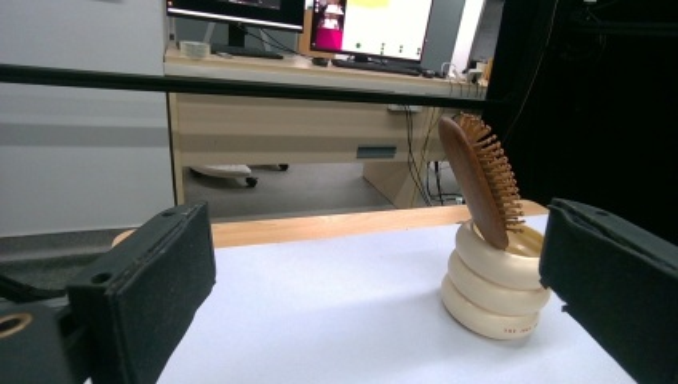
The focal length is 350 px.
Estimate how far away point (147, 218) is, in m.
1.413
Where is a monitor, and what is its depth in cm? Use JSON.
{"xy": [370, 29], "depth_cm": 173.7}
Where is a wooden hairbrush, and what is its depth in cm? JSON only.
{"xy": [478, 162], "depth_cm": 28.5}
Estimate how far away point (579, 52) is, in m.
1.355
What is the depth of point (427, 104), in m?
1.307
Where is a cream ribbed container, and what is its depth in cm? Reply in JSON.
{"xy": [494, 295], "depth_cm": 33.2}
